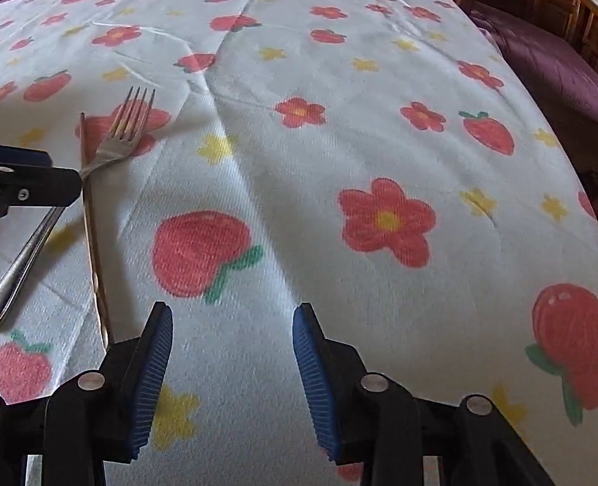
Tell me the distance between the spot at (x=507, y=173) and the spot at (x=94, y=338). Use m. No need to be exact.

0.27

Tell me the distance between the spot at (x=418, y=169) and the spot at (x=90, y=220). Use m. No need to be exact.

0.19

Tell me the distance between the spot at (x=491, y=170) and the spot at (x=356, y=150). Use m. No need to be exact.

0.10

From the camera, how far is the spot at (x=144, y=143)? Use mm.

204

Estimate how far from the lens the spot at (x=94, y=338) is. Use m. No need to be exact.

0.13

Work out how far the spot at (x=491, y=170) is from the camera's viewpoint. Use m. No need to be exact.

0.22

